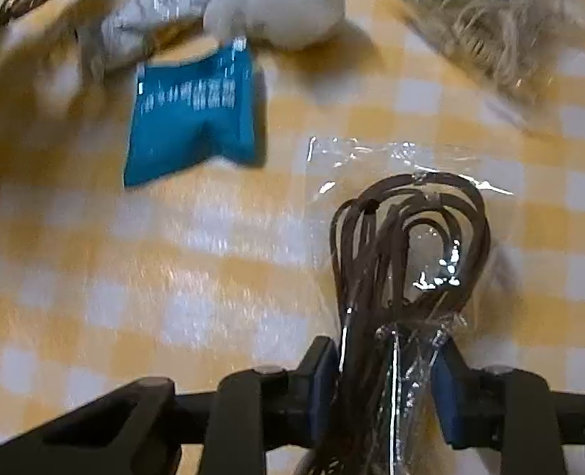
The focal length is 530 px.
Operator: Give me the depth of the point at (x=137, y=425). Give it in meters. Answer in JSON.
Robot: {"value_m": 0.079}
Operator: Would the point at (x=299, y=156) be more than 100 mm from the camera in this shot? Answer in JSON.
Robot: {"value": true}
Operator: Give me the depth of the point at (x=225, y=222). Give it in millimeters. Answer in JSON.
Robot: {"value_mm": 220}
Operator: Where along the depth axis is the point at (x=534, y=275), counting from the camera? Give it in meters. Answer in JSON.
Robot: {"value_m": 0.190}
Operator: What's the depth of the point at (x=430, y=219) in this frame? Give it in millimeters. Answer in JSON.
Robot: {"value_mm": 148}
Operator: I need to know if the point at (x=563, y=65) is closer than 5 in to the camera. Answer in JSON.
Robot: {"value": false}
